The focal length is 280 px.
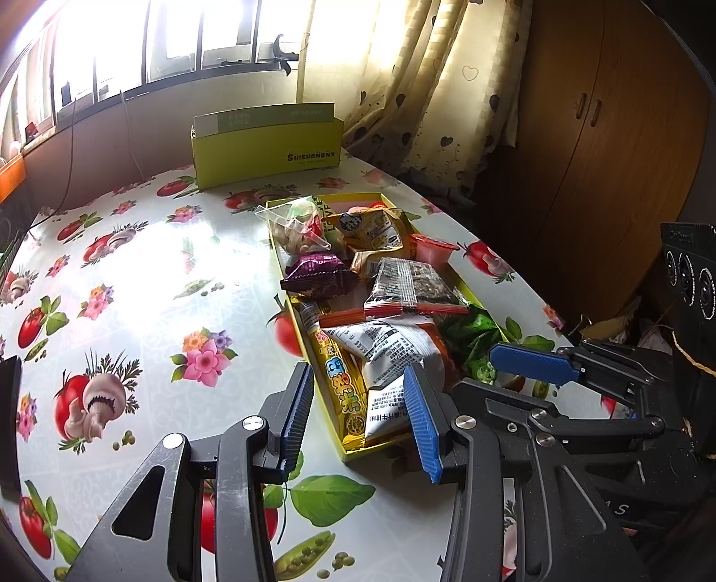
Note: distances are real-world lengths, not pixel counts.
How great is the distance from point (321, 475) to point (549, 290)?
3.230ft

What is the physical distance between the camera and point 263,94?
0.52 metres

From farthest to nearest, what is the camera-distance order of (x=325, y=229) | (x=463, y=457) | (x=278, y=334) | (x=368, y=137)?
(x=368, y=137), (x=325, y=229), (x=278, y=334), (x=463, y=457)

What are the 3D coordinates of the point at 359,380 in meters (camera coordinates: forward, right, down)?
(0.176, 0.002, 0.052)

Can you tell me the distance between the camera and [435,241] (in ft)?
0.80

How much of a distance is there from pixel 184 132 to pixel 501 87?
940mm

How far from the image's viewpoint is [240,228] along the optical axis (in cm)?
31.9

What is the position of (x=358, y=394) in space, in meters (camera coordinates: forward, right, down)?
(0.169, 0.002, 0.059)

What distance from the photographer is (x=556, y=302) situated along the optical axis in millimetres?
796

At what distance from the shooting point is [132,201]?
0.36m

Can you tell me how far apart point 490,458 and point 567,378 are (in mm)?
102

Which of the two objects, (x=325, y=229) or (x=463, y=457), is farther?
(x=325, y=229)

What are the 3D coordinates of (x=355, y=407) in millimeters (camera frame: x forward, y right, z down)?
(164, -1, 67)

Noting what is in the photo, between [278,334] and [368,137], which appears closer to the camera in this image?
[278,334]

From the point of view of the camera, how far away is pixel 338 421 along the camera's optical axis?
16.1 centimetres

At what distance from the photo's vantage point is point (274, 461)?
66mm

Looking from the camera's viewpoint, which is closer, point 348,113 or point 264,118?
point 264,118

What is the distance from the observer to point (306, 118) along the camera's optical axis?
392mm

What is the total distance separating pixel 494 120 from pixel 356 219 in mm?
840

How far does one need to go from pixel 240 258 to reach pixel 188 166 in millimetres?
395

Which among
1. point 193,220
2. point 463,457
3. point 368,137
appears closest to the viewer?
point 463,457

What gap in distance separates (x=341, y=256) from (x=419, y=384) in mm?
164

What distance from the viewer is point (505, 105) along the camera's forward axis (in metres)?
0.65
